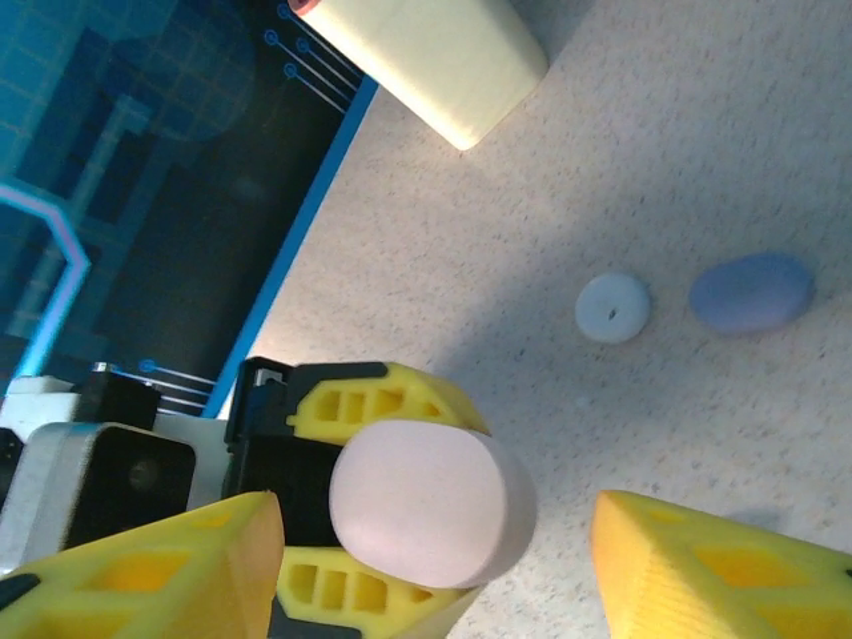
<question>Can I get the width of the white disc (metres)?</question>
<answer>0.049</answer>
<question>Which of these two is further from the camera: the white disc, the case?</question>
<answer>white disc</answer>
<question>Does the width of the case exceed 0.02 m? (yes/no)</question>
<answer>Yes.</answer>
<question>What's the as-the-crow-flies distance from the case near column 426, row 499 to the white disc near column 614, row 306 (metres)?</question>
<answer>0.251</answer>
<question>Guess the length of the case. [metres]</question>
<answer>0.058</answer>
